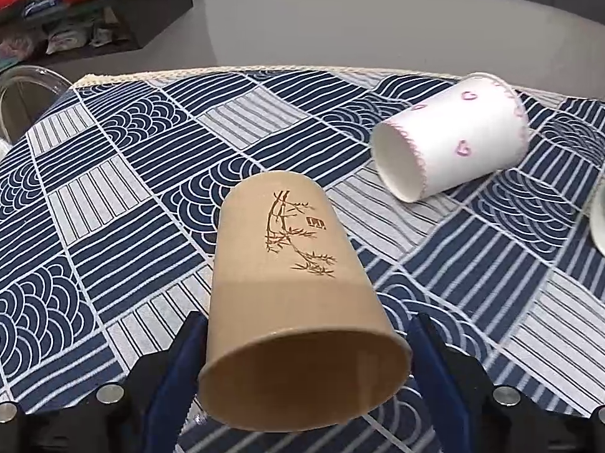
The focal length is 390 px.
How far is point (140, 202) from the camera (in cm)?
25.1
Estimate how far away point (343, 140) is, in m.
0.293
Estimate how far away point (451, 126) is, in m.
0.209
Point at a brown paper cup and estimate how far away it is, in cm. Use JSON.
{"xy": [315, 375], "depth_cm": 12.8}
